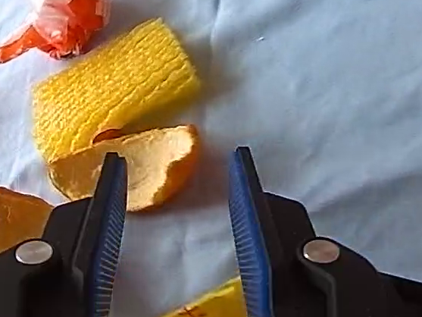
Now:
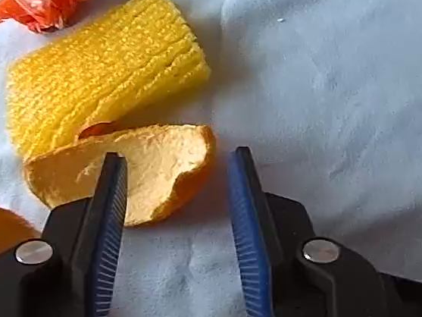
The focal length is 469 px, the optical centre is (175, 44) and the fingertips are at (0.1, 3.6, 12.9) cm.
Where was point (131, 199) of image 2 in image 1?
[135, 192]
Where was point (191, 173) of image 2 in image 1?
[180, 161]
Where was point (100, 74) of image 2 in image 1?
[109, 90]
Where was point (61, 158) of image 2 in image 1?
[79, 159]
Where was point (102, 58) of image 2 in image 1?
[111, 76]
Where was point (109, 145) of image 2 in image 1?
[116, 147]
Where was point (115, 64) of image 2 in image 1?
[121, 81]
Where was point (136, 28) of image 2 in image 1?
[139, 51]
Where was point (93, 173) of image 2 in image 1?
[98, 173]
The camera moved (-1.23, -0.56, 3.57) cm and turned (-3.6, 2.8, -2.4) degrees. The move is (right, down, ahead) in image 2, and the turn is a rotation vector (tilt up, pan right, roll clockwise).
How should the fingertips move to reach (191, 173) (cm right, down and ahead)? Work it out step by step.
In image 1: (180, 161)
Lens distortion: small
With the camera's turn undone = (180, 161) rotated by (3.6, -2.8, 2.4) degrees = (153, 130)
Parallax in y = 130 - 173 = -43 px
Pixels from centre = 130 - 44 = 86 px
Depth = (focal length · move down - pixels from centre · move ahead) / parallax = (469 · (-0.56) - 86 · 3.57) / (-43) = (-262.64 - 307.02) / (-43) = -569.66 / (-43) = 13.2 cm
Right of the camera ≈ 0.4 cm
Down from the camera ≈ 3.8 cm
From the fingertips = (right, down, depth) - fingertips = (0.4, 3.8, 13.2) - (0.1, 3.6, 12.9) = (0.3, 0.2, 0.3) cm
Between the fingers? yes
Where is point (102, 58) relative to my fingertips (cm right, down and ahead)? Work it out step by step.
In image 1: (111, 76)
Lens distortion: small
With the camera's turn undone = (111, 76) rotated by (3.6, -2.8, 2.4) degrees = (87, 43)
Parallax in x = 87 - 102 = -15 px
Pixels from centre = 87 - 175 = -88 px
Depth = (focal length · move right - pixels from centre · move ahead) / parallax = (469 · (-1.23) - (-88) · 3.57) / (-15) = (-576.87 - (-314.16)) / (-15) = -262.71 / (-15) = 17.5 cm
Right of the camera = (x - centre x) · depth / focal length = (102 - 175) · 17.5 / 469 = -2.7 cm
Down from the camera = (y - centre y) · depth / focal length = (58 - 44) · 17.5 / 469 = 0.5 cm
From the fingertips = (right, down, depth) - fingertips = (-2.7, 0.5, 17.5) - (0.1, 3.6, 12.9) = (-2.8, -3.1, 4.6) cm
Between the fingers? no
